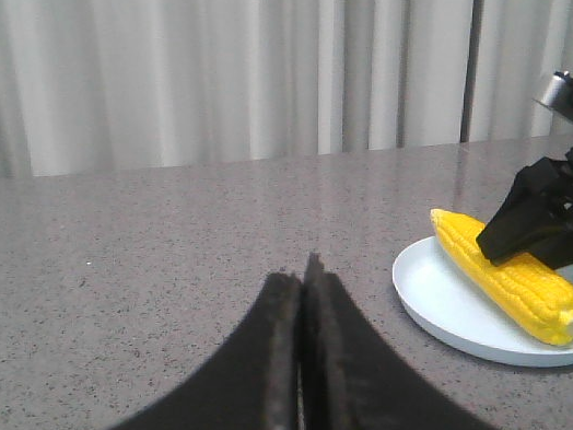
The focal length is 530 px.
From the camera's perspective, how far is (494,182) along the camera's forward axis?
0.71 metres

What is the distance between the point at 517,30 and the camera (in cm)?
83.8

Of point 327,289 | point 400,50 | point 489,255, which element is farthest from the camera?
point 400,50

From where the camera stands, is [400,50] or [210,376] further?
[400,50]

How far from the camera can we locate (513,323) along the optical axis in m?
0.42

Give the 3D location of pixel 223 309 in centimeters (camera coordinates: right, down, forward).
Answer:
(-5.3, 7.9, 45.8)

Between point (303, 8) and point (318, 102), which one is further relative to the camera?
point (318, 102)

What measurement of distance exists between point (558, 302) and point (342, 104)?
1.708ft

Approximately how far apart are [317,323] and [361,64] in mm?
770

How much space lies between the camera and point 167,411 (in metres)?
0.07

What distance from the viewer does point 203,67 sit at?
77.8cm

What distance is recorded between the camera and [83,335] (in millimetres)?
434

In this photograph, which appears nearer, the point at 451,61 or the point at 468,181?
the point at 468,181

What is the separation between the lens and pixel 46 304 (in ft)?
1.56

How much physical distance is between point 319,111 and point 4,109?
446 mm

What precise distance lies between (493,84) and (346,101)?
0.813 ft

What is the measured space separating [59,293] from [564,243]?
0.43m

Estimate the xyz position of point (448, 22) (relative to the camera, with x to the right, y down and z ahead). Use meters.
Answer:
(0.248, -0.294, 0.803)

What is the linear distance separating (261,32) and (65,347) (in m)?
0.50

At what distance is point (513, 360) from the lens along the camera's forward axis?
0.37 metres

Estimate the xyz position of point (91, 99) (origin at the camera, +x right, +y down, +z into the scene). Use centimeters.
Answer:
(-27.5, -16.4, 76.5)

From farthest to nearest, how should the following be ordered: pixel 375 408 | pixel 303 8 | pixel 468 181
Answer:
pixel 303 8
pixel 468 181
pixel 375 408

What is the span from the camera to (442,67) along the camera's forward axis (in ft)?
2.72
